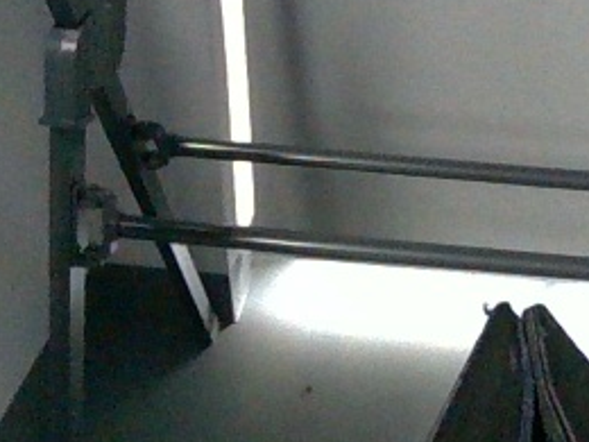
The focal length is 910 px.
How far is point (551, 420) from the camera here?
0.079 metres

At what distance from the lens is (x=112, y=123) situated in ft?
3.715

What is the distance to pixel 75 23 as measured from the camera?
95.4 cm

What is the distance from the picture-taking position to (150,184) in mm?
1233

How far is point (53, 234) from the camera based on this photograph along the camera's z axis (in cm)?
103.7

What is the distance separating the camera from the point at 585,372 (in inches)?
3.31
